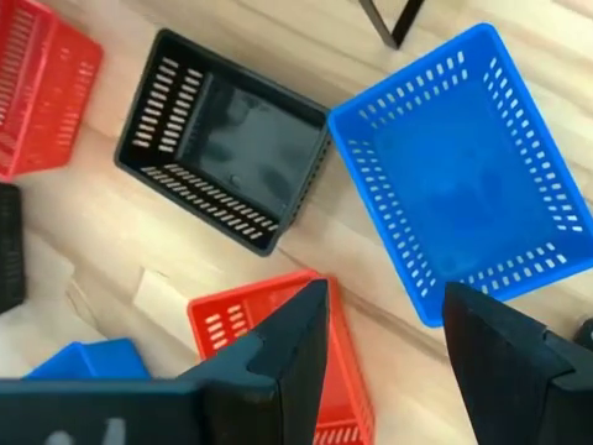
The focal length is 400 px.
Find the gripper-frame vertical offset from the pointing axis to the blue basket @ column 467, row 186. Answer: down: 0.021 m
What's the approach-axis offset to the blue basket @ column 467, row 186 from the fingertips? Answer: around 0.194 m
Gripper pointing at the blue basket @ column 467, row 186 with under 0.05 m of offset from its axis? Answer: no
